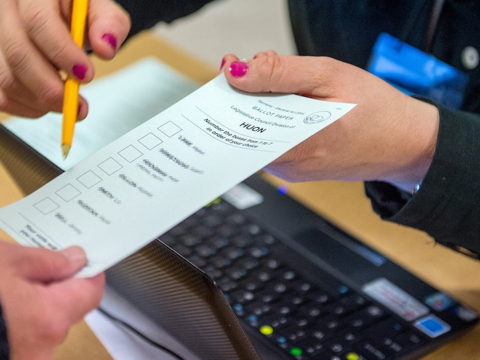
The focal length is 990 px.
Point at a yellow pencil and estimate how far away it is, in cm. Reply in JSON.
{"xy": [70, 81], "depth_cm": 60.0}
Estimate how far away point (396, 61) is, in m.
0.75
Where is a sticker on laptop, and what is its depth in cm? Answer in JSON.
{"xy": [395, 299], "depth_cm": 64.2}
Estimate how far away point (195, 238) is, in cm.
68.3
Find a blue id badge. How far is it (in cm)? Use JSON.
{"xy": [416, 72], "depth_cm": 73.9}
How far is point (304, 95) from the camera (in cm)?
57.6
